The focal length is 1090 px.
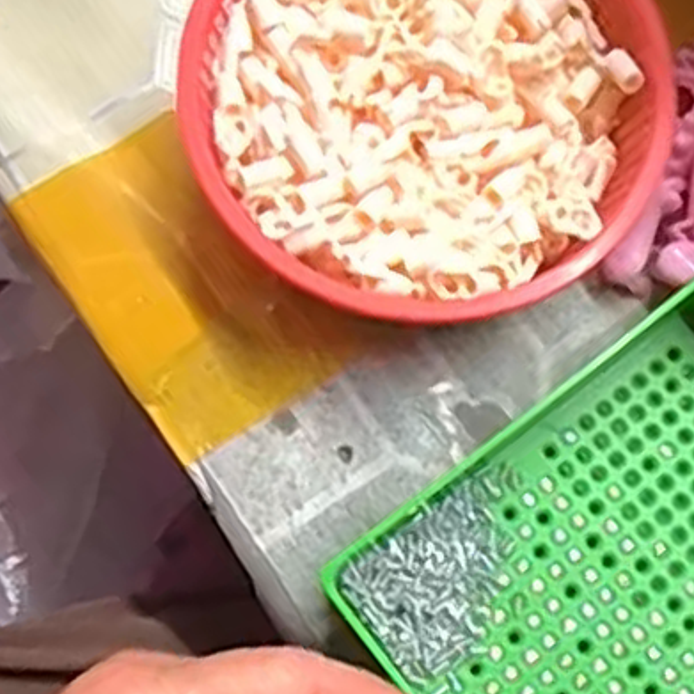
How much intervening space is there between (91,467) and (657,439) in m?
0.326

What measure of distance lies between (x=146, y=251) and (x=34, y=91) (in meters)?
0.069

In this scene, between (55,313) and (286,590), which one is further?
(55,313)

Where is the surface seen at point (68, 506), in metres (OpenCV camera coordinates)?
(-0.141, 0.081, 0.560)

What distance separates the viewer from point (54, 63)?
0.361 meters

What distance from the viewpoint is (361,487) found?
32.6 cm

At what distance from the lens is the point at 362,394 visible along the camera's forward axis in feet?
1.090

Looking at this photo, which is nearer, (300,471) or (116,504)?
(300,471)

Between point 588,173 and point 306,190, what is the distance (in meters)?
0.087

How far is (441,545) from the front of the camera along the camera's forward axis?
305 mm

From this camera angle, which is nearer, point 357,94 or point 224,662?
point 224,662

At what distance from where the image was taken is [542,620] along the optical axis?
0.308m

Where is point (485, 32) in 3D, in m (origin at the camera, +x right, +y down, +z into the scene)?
(0.040, -0.090, 0.316)

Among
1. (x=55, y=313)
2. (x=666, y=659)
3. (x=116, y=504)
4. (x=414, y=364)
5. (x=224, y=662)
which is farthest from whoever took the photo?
(x=116, y=504)

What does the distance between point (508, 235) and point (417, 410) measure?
6.0cm

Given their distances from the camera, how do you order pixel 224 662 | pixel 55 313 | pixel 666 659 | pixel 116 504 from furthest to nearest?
pixel 116 504 → pixel 55 313 → pixel 666 659 → pixel 224 662

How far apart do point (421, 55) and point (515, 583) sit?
5.95 inches

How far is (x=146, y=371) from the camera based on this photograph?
33.3cm

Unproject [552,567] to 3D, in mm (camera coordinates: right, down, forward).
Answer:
(59, 63, 311)

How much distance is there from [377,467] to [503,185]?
91 mm

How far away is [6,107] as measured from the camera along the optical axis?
0.359 meters

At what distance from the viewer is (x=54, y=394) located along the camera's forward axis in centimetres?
53.2

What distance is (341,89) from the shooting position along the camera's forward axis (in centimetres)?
30.6
